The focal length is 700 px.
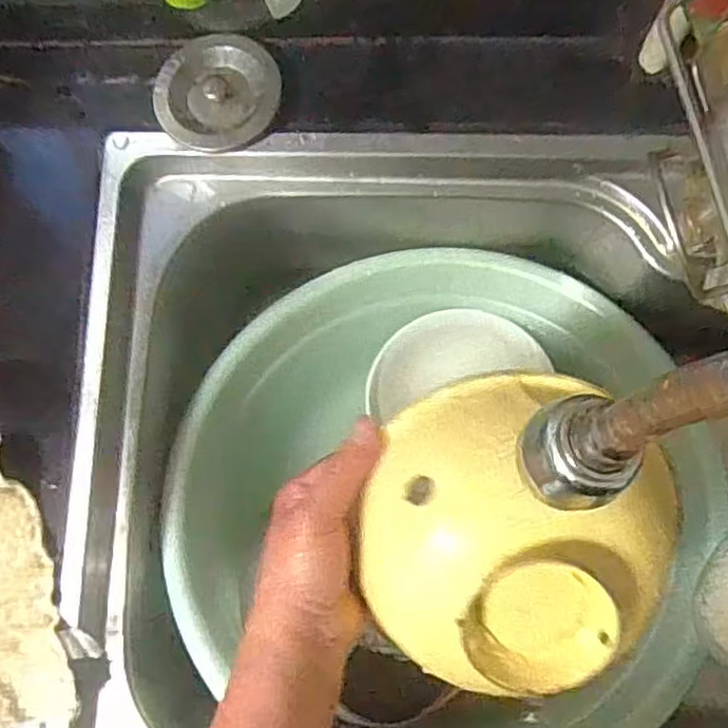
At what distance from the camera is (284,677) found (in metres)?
0.31

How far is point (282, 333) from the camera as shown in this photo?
1.760 ft

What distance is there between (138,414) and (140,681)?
0.558ft

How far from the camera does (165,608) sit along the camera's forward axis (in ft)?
1.53

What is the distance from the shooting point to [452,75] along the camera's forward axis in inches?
17.91

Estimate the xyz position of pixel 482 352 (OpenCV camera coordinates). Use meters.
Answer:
(0.098, -0.009, 0.579)

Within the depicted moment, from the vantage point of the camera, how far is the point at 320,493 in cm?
33.9

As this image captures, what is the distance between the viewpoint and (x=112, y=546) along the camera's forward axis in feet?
1.47

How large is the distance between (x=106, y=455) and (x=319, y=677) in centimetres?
21.3

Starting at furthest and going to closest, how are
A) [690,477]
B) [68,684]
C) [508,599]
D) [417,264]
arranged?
[417,264]
[690,477]
[68,684]
[508,599]

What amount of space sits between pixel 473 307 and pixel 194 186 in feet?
0.78

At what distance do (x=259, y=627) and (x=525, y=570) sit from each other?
0.13 metres

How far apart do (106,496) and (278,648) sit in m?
0.19

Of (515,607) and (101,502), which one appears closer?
(515,607)

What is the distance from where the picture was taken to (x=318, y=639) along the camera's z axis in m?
0.33

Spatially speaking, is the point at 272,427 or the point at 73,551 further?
the point at 272,427

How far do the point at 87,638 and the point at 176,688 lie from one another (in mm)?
73

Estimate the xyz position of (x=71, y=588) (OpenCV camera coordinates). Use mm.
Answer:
(-181, 139, 432)

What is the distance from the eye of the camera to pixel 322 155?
44.9cm

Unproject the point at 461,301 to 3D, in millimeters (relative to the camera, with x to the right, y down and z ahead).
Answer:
(79, -51, 564)

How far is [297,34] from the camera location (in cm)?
45.8

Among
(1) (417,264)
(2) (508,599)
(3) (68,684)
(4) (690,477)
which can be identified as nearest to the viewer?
(2) (508,599)

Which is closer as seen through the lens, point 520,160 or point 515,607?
point 515,607
